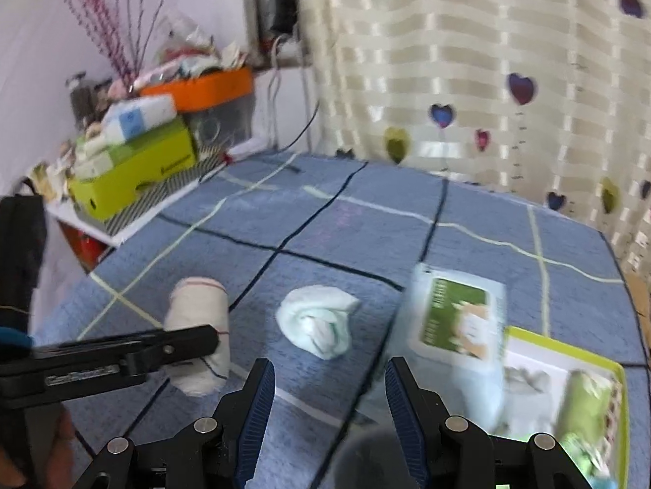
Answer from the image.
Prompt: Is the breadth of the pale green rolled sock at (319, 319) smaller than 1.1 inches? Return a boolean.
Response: false

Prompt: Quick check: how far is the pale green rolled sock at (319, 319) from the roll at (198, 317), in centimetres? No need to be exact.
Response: around 10 centimetres

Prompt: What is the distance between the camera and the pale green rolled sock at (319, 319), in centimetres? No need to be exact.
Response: around 25 centimetres

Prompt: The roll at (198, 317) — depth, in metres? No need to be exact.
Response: around 0.19 metres

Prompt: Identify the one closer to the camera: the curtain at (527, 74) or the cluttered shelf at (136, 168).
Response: the curtain

